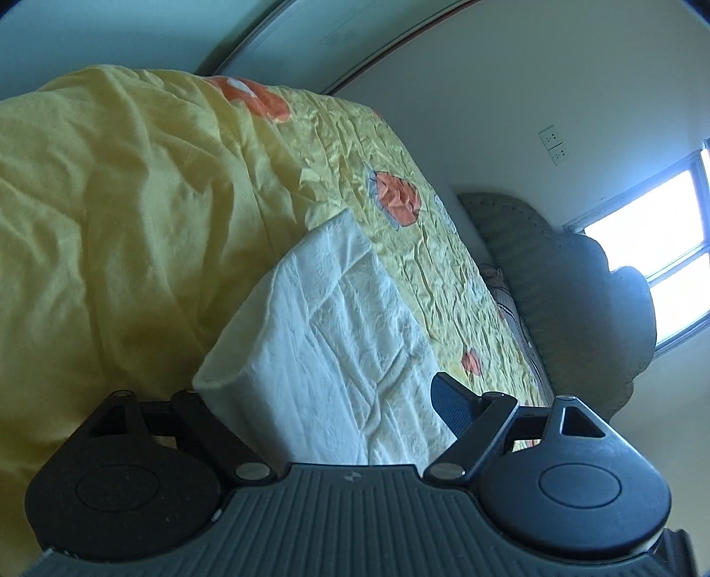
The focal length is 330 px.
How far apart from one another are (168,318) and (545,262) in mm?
1623

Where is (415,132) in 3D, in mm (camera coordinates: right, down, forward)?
(289, -736, 1324)

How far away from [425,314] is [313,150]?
0.686 feet

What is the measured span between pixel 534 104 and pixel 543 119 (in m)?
0.077

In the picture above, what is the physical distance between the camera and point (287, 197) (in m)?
0.230

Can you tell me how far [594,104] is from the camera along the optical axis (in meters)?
0.991

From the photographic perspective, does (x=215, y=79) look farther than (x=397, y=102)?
No

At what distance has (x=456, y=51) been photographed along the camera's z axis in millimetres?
1087

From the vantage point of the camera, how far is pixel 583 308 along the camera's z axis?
4.604 feet

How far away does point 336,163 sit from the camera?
32.7 cm

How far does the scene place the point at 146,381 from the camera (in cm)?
10.3

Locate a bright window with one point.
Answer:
(656, 231)

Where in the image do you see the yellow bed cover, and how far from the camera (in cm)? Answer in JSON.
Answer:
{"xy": [133, 222], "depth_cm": 11.0}

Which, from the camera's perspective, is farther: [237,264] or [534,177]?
[534,177]

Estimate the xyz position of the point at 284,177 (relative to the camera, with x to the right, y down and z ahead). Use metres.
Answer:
(-0.049, -0.090, 0.233)

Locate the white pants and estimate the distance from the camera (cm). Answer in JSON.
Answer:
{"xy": [332, 319], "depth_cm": 18.1}

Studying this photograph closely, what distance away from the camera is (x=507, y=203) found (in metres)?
1.325

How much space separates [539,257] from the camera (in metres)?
1.379

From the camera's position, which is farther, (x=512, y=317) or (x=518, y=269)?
(x=518, y=269)

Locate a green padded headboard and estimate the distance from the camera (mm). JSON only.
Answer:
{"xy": [577, 310], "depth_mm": 1419}

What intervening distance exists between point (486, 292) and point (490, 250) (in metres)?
0.775
